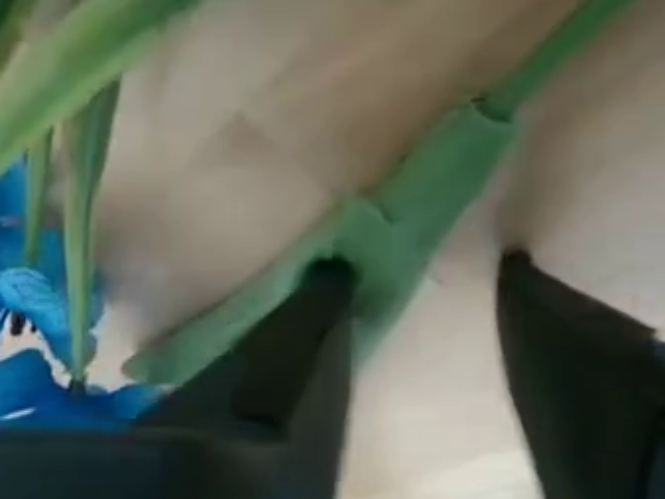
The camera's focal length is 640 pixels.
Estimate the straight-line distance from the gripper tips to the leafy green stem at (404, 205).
2.0 centimetres

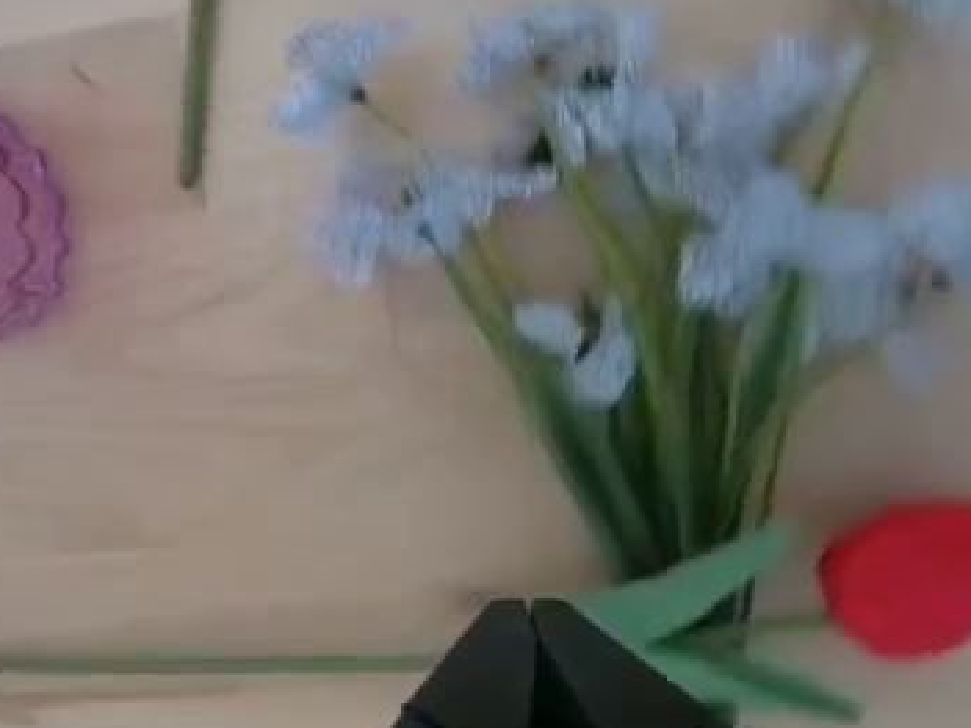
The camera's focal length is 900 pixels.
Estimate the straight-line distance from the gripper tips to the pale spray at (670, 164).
14.4 centimetres

